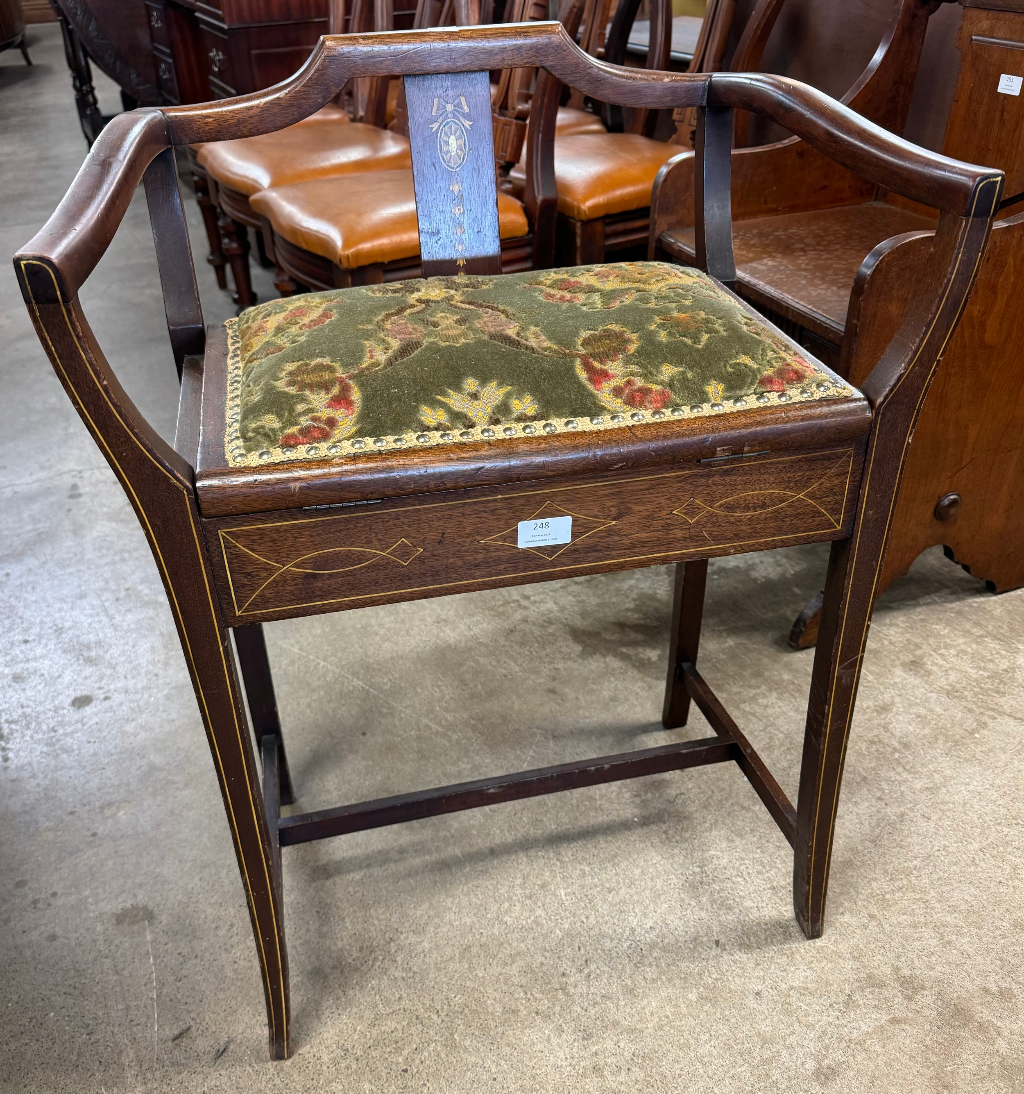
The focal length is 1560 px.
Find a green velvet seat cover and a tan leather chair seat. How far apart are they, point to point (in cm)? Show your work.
Green velvet seat cover: pixel (500, 359), depth ≈ 123.4 cm
Tan leather chair seat: pixel (361, 216), depth ≈ 214.8 cm
Offset in the image plane ≈ 36.4 cm
Depth offset = 214.8 − 123.4 = 91.4 cm
Straight-line distance = √(offset in the image plane² + depth offset²) = √(36.4² + 91.4²) = 98.4 cm
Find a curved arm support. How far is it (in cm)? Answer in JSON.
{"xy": [855, 141], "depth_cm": 124.7}
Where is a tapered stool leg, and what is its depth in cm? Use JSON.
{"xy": [235, 771], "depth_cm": 127.4}
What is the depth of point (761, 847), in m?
1.634
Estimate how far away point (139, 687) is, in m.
1.904
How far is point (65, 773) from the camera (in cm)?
176.1
